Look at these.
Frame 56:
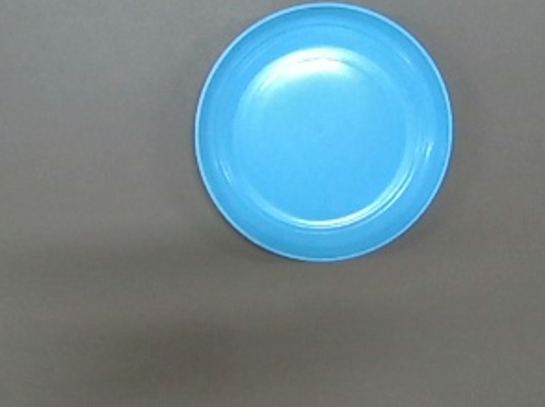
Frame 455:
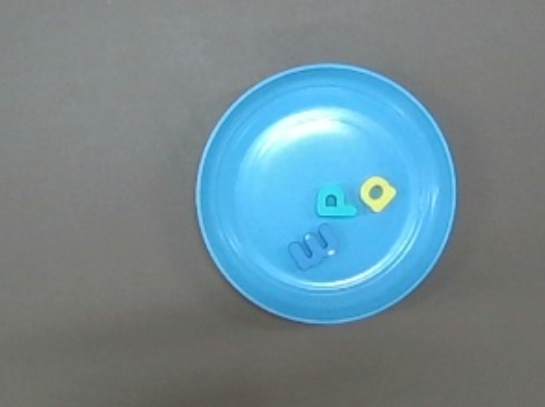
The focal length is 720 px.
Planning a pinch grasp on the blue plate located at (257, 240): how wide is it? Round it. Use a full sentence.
Edge to edge, the blue plate located at (257, 240) spans 20cm.
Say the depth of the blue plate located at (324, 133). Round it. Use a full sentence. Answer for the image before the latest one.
Along the camera's viewing axis, the blue plate located at (324, 133) is 57cm out.
